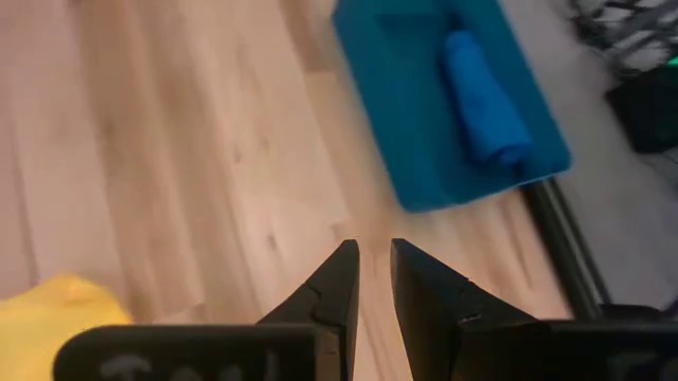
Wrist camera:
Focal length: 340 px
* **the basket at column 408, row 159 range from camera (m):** 0.304
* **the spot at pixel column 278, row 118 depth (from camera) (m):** 0.309
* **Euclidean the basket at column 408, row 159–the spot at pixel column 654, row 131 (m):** 2.766
